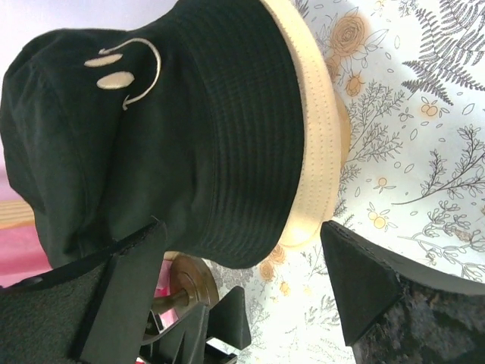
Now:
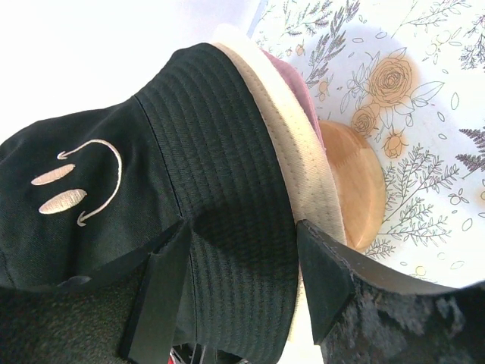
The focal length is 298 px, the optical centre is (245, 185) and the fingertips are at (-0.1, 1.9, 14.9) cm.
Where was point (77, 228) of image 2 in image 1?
[122, 110]
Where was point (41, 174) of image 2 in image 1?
[93, 59]
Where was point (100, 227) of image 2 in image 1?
[143, 109]
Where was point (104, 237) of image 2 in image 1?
[144, 122]
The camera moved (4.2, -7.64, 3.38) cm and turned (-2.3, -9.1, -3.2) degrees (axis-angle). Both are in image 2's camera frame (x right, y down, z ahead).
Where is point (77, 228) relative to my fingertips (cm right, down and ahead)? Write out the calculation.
In image 1: (122, 110)
Lens distortion: small
Corrected for the turn = (122, 110) rotated by (2.3, 9.1, 3.2) degrees = (178, 96)
Shift in y = 96 - 228 = -132 px
Pixels from centre = 96 - 185 = -89 px
Depth = (focal length × move down - pixels from centre × move ahead) / shift = (298 × (-7.64) - (-89) × 3.38) / (-132) = (-2276.72 - (-300.82)) / (-132) = -1975.9 / (-132) = 15.0 cm
Right of the camera = (x - centre x) × depth / focal length = (77 - 245) × 15.0 / 298 = -8.5 cm
Down from the camera = (y - centre y) × depth / focal length = (228 - 185) × 15.0 / 298 = 2.2 cm
From the fingertips = (right, down, depth) - fingertips = (-8.5, 2.2, 15.0) - (-0.1, 1.9, 14.9) = (-8.4, 0.3, 0.1) cm
Between the fingers? no
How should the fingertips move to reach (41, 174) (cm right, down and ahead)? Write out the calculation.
In image 1: (93, 59)
Lens distortion: small
Corrected for the turn = (93, 59) rotated by (2.3, 9.1, 3.2) degrees = (154, 46)
Shift in y = 46 - 174 = -128 px
Pixels from centre = 46 - 185 = -139 px
Depth = (focal length × move down - pixels from centre × move ahead) / shift = (298 × (-7.64) - (-139) × 3.38) / (-128) = (-2276.72 - (-469.82)) / (-128) = -1806.9 / (-128) = 14.1 cm
Right of the camera = (x - centre x) × depth / focal length = (41 - 245) × 14.1 / 298 = -9.7 cm
Down from the camera = (y - centre y) × depth / focal length = (174 - 185) × 14.1 / 298 = -0.5 cm
From the fingertips = (right, down, depth) - fingertips = (-9.7, -0.5, 14.1) - (-0.1, 1.9, 14.9) = (-9.6, -2.4, -0.8) cm
Between the fingers? no
